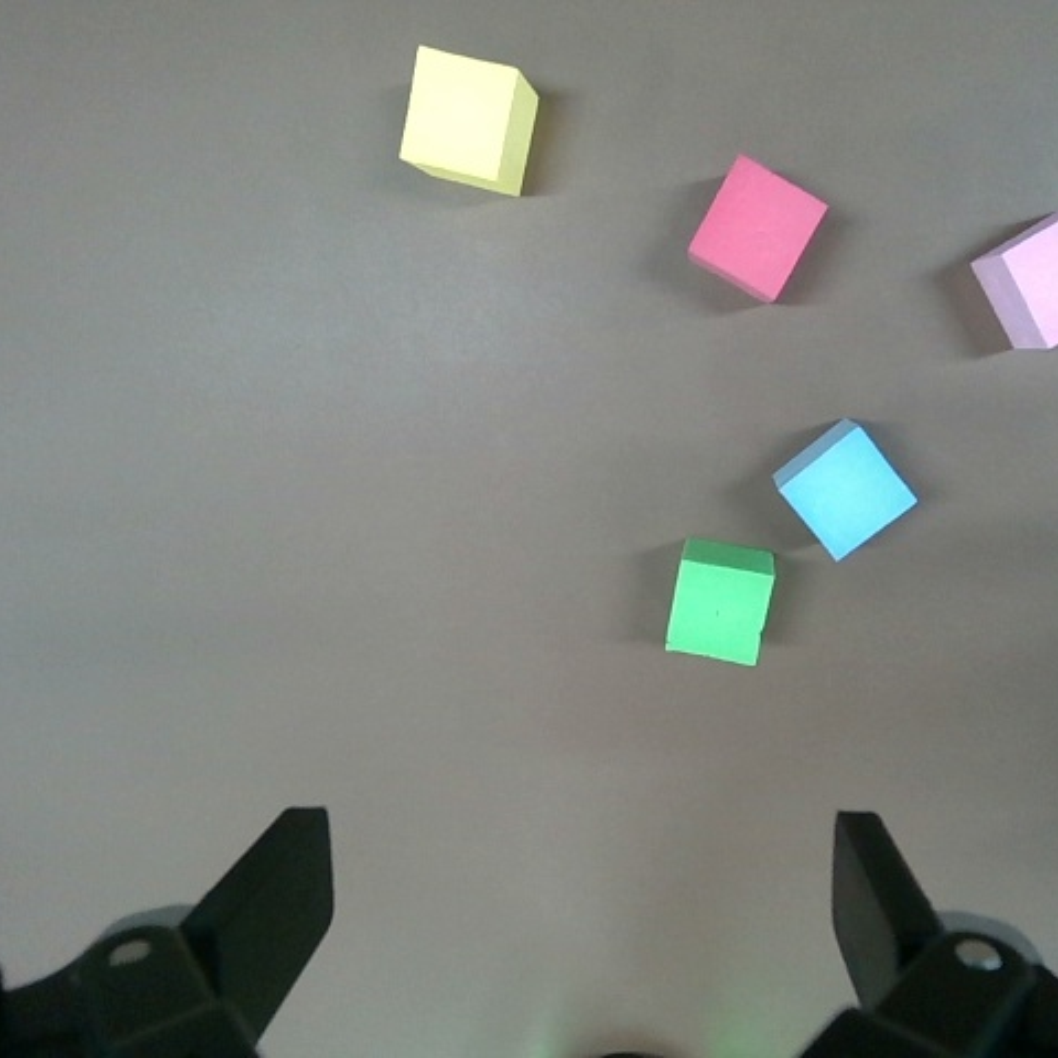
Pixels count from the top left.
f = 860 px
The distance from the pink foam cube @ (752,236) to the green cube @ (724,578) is 20.5 centimeters.
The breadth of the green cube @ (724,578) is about 5.8 centimeters.
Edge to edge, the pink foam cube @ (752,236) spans 5.8 centimeters.
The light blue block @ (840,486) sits 51.9 centimeters from the camera.
